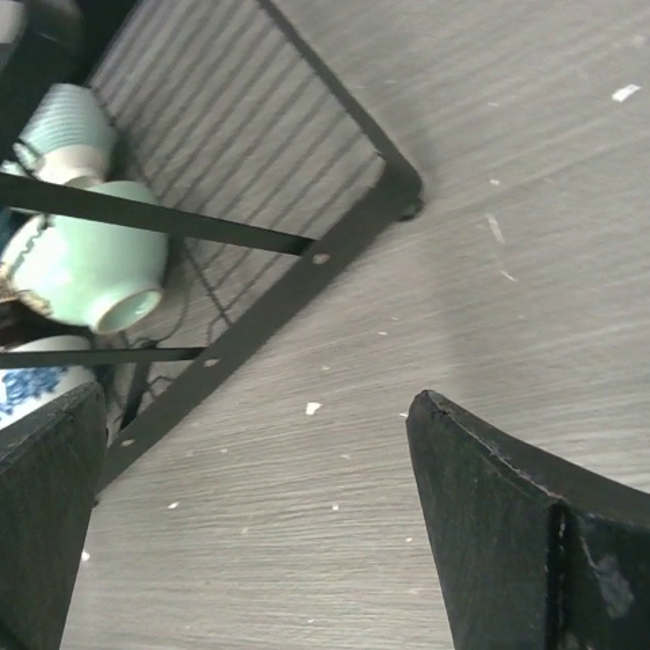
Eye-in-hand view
Query: After going 600 mm forward, am I still short of the dish rack at column 276, row 172? Write 1 for yes and 0 for no.
Result: 0
Query: Where does the dish rack at column 276, row 172 sit, left or right, with respect to the gripper?
Result: right
